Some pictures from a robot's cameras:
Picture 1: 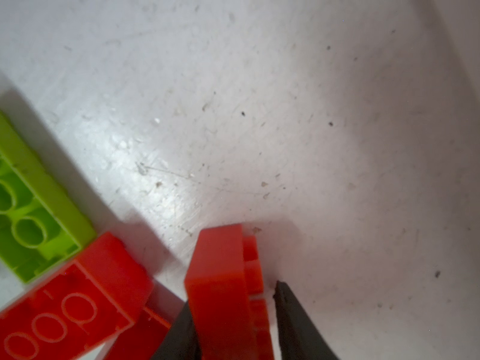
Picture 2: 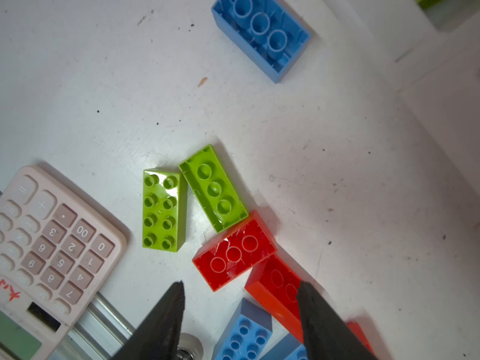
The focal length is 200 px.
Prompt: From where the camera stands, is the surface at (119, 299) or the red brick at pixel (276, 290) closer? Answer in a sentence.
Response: Of the surface at (119, 299) and the red brick at pixel (276, 290), the camera is closer to the red brick at pixel (276, 290).

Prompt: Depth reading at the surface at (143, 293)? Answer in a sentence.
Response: The distance from the camera to the surface at (143, 293) is 20.2 cm.

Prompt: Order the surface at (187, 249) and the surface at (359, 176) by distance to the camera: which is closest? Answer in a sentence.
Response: Looking at the surface at (187, 249) and the surface at (359, 176), what sits nearer the lens is the surface at (359, 176).

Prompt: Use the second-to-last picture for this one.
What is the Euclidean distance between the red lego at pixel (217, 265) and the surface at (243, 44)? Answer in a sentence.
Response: Taking depth into account, the red lego at pixel (217, 265) and the surface at (243, 44) are 7.4 cm apart.

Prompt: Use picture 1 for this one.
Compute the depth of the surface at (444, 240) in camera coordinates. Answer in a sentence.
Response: The estimated depth of the surface at (444, 240) from the camera is 9.4 cm.

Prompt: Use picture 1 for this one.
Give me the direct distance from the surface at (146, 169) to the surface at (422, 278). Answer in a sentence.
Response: As the crow flies, the surface at (146, 169) to the surface at (422, 278) is 14.0 cm.

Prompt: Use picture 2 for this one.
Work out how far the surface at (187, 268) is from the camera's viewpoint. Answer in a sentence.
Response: Seen from the camera, the surface at (187, 268) lies at a depth of 19.4 cm.

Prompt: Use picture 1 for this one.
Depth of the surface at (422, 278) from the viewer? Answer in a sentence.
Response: The image puts the surface at (422, 278) at a depth of 10.0 cm.

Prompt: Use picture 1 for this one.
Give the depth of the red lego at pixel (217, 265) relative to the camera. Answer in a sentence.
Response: The camera sees the red lego at pixel (217, 265) at a depth of 6.8 cm.

